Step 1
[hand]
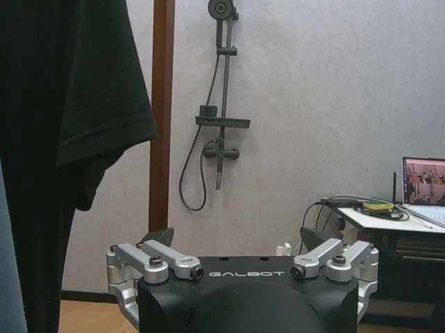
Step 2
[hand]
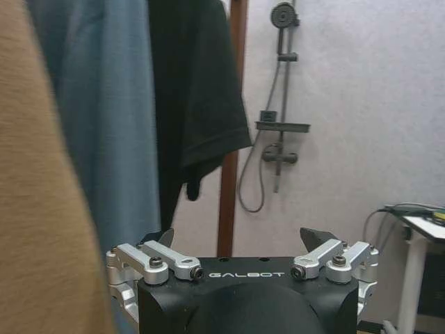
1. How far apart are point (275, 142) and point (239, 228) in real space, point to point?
0.54 m
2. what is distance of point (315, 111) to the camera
1.48 m
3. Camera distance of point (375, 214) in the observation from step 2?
1.45 m
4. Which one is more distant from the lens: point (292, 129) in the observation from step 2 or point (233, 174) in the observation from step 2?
point (292, 129) in the observation from step 2
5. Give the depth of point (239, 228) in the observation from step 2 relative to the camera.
1.61 m
